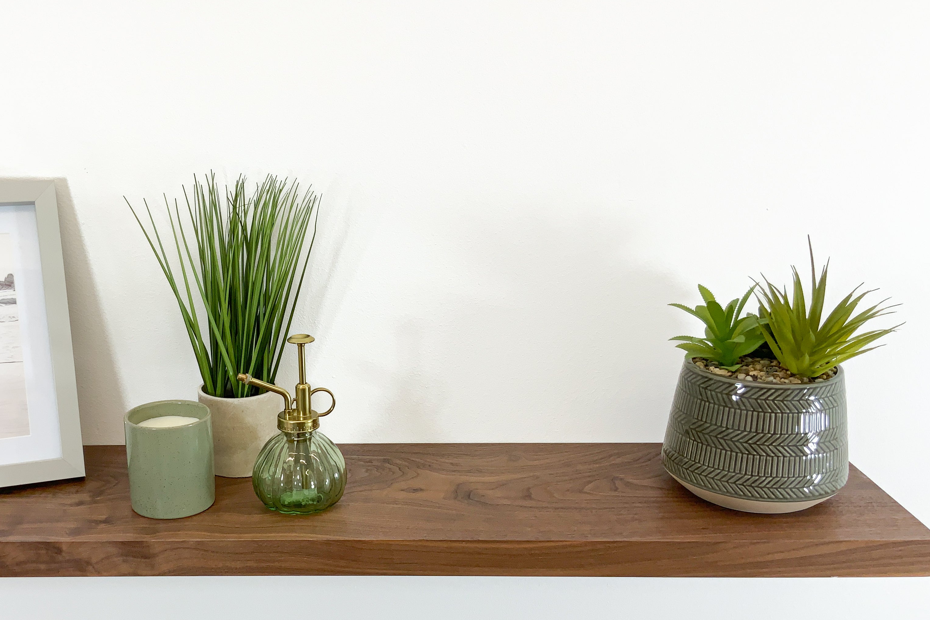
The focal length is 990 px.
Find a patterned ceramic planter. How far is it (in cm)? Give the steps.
Location: (756, 442)
Opposite edges: (668, 429), (845, 451)
Size in the image = √((845 - 668)² + (451 - 429)²) = 178 px
True size ≈ 14.1 cm
Depth = focal length · true size / size in the image = 990 · 14.1 / 178 = 78.4 cm
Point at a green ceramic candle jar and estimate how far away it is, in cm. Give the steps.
Location: (170, 459)
Opposite edges: (166, 400), (174, 517)
Size in the image = √((174 - 166)² + (517 - 400)²) = 117 px
True size ≈ 9.4 cm
Depth = focal length · true size / size in the image = 990 · 9.4 / 117 = 79.5 cm
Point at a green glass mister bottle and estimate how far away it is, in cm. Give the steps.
Location: (299, 450)
Opposite edges: (293, 335), (301, 513)
Size in the image = √((301 - 293)² + (513 - 335)²) = 178 px
True size ≈ 14.4 cm
Depth = focal length · true size / size in the image = 990 · 14.4 / 178 = 80.1 cm
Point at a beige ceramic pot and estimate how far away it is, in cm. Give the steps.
Location: (241, 429)
Opposite edges: (225, 475), (252, 396)
Size in the image = √((252 - 225)² + (475 - 396)²) = 83 px
True size ≈ 7.2 cm
Depth = focal length · true size / size in the image = 990 · 7.2 / 83 = 85.9 cm
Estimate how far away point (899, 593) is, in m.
0.952
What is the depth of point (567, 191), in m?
0.877
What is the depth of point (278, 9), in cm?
84.9
